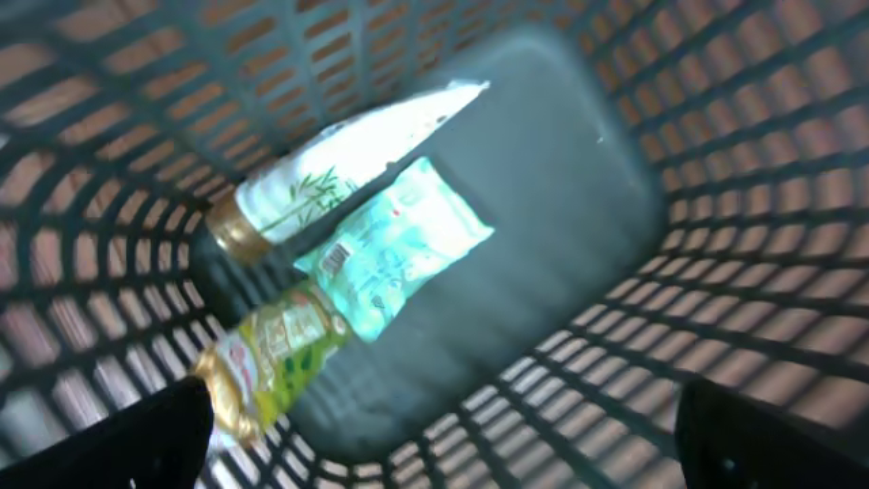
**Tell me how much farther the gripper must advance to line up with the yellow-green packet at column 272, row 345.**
approx. 13.3 centimeters

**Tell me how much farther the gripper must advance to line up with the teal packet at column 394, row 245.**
approx. 22.9 centimeters

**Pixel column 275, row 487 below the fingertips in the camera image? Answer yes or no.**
yes

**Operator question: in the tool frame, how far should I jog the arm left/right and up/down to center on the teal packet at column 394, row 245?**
left: 3.1 centimeters; down: 7.4 centimeters

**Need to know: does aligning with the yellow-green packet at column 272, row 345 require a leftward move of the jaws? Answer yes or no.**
yes

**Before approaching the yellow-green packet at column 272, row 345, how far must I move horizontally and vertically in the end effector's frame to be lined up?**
left: 9.5 centimeters; down: 9.2 centimeters

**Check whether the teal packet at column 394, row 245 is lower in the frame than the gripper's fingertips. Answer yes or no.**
no

